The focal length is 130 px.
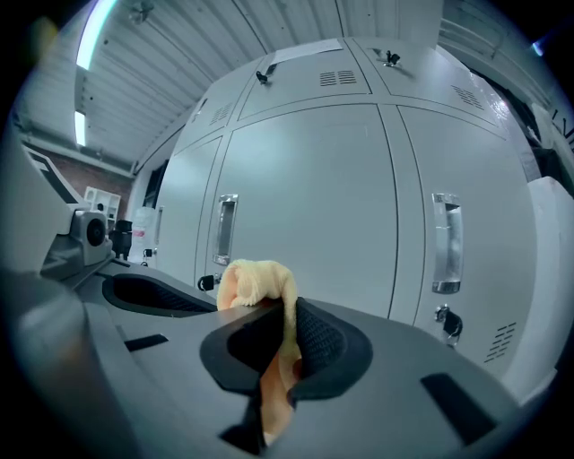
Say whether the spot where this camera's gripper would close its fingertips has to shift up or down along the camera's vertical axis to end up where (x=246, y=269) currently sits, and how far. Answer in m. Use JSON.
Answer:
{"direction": "up", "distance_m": 0.024}

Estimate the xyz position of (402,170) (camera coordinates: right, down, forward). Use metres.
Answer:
(0.125, -0.066, 0.118)

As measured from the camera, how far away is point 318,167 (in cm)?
15.3

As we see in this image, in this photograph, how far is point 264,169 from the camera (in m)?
0.182

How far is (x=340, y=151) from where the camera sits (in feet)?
0.480

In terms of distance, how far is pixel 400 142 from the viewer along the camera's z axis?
0.120 metres

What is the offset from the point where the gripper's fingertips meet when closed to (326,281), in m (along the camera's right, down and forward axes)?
(0.045, 0.000, 0.028)

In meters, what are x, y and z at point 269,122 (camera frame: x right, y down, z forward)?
(-0.034, -0.185, 0.196)

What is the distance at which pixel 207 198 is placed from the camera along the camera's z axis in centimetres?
22.0

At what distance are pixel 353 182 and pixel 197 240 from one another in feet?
0.846

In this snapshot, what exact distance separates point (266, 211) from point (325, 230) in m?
0.077

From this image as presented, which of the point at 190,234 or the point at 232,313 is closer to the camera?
the point at 232,313

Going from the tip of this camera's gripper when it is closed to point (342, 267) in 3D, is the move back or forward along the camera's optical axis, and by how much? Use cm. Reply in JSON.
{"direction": "forward", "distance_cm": 2.4}

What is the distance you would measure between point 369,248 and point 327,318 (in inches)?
3.33

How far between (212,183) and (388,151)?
276mm

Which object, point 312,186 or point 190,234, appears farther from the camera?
point 190,234

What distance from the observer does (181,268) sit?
230 millimetres

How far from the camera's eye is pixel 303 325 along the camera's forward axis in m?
0.090

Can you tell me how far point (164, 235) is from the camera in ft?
0.904

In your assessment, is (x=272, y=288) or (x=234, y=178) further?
(x=234, y=178)

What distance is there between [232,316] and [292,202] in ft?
0.426

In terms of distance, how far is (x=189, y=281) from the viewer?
21.5cm

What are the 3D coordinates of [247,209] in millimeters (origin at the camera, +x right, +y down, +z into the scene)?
(-59, -29, 183)

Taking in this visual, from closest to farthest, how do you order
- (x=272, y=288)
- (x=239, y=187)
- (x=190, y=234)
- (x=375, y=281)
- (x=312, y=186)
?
(x=272, y=288) < (x=375, y=281) < (x=312, y=186) < (x=239, y=187) < (x=190, y=234)

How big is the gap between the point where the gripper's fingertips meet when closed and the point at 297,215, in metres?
0.087

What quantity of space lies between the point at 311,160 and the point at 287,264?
130 millimetres

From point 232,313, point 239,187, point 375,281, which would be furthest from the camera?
point 239,187
